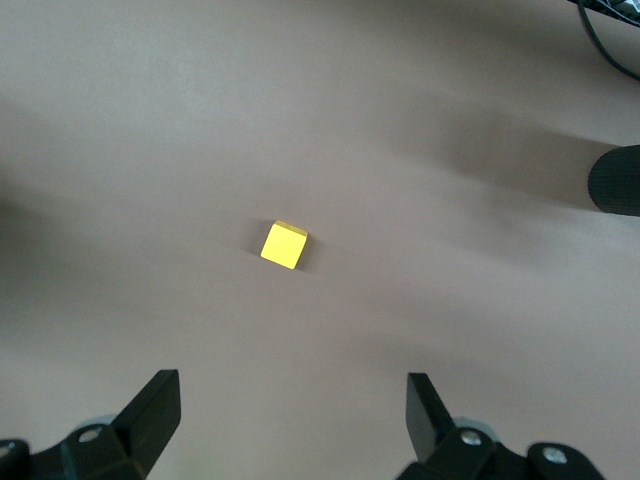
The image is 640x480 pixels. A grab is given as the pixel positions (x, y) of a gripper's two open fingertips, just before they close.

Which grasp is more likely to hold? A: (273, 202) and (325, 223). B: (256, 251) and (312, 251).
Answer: B

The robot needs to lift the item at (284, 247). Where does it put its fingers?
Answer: [[263, 233], [308, 251]]

